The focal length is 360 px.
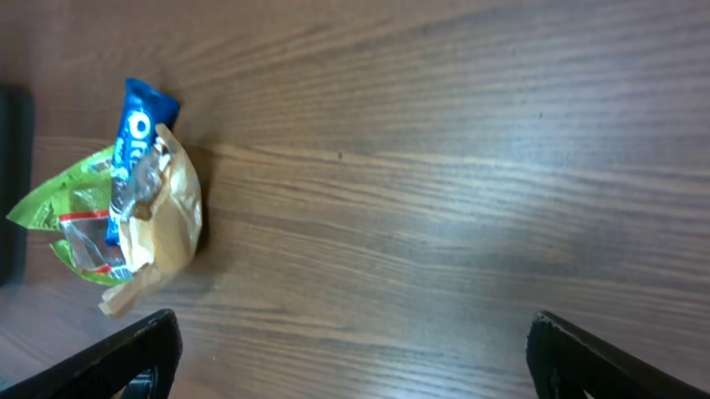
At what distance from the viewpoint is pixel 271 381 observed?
37.6cm

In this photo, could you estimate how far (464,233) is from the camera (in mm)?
292

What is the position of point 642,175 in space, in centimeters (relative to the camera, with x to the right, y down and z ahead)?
(19.8, -1.5, 24.2)

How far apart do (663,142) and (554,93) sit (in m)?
0.076

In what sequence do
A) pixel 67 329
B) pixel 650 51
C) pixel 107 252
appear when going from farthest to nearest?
pixel 67 329 → pixel 107 252 → pixel 650 51

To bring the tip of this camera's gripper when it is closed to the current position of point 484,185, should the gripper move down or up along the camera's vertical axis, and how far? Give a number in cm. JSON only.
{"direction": "up", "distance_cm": 4.4}

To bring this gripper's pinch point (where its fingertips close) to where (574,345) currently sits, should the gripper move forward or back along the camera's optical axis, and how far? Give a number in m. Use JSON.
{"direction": "back", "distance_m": 0.020}

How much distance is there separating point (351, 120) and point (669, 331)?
28.3cm

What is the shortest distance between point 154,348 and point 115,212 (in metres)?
0.391

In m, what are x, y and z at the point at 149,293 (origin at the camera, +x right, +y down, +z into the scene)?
(-0.199, 0.094, 0.351)

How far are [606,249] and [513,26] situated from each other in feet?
0.590

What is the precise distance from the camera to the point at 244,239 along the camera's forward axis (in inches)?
15.40

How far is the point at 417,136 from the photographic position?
1.012 ft

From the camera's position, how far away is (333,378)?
0.345 metres

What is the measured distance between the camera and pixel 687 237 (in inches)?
9.13

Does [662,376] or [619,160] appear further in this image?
[619,160]

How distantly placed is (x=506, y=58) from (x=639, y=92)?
0.300 feet

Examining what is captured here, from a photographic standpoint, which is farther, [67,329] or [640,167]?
[67,329]

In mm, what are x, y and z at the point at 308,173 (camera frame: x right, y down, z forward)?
(-42, -24, 356)

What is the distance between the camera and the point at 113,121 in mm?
489

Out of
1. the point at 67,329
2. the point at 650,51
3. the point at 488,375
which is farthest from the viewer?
the point at 67,329

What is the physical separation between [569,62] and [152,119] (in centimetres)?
41.6

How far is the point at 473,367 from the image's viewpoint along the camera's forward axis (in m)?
0.290

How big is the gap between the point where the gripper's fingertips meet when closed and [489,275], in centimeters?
22.0

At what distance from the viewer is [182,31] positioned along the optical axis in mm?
431

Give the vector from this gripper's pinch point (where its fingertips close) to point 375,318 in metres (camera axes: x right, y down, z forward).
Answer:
(0.022, 0.075, 0.231)

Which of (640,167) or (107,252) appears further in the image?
(107,252)
